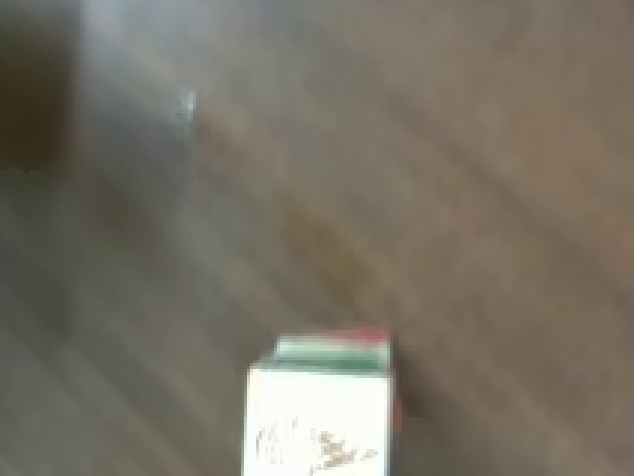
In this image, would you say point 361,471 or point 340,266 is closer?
point 361,471

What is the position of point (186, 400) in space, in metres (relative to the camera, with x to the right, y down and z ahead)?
(-0.045, 0.055, 0.323)

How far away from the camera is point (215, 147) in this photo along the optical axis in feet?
1.079

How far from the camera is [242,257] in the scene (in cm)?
32.5

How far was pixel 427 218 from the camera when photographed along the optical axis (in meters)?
0.321

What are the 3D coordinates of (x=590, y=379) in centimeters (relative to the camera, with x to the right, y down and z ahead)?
(8.3, 4.4, 31.4)

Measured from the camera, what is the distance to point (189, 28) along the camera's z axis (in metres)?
0.332

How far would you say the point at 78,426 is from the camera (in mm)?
326

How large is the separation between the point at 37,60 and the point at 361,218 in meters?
0.127

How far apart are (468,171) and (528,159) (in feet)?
0.060

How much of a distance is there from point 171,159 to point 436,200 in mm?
89

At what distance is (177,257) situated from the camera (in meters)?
0.327

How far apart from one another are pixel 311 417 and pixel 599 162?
0.158m

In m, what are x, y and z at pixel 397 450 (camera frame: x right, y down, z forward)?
(0.025, 0.069, 0.317)

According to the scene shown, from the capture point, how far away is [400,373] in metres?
0.319

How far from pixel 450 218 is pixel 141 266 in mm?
103

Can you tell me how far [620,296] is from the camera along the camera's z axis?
1.035 feet

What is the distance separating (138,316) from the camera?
1.072ft

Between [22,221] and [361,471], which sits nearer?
[361,471]

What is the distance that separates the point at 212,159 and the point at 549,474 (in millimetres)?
148
